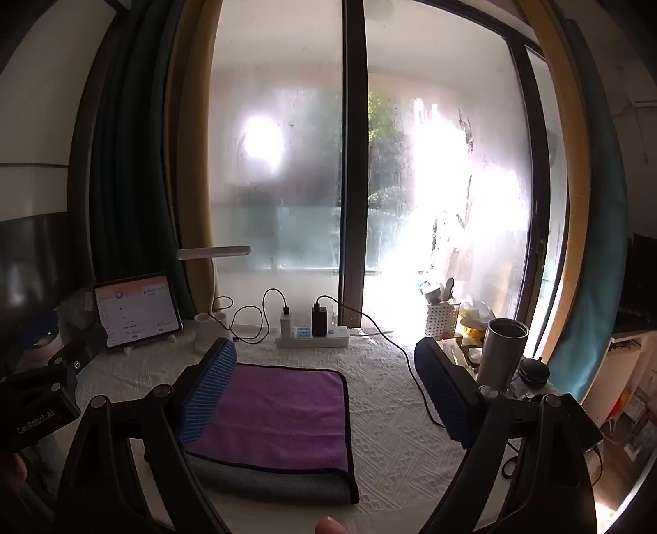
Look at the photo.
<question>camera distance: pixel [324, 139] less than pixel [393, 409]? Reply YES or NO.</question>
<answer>NO</answer>
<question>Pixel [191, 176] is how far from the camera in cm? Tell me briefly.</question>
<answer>It's about 55.5 centimeters away.</answer>
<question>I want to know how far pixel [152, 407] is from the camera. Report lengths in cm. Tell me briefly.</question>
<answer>It's roughly 5.9 centimeters from the lens.</answer>
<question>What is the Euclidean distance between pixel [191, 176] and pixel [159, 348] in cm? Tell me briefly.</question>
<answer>Estimated: 45.3 centimeters.</answer>
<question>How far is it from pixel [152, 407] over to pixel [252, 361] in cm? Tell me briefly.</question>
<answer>Around 53.2 centimeters.</answer>
